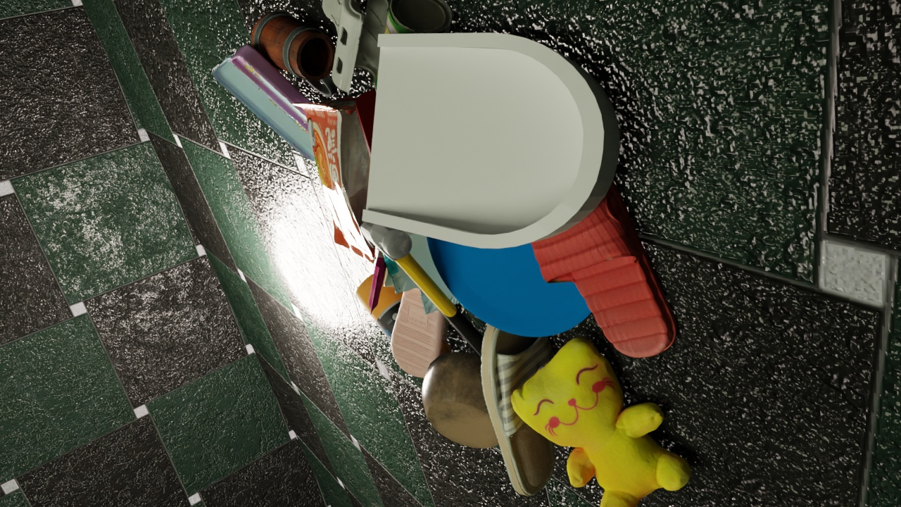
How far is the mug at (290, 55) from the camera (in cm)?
94.5
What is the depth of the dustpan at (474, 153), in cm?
59.7
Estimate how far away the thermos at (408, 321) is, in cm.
110.6
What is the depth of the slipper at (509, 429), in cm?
83.2
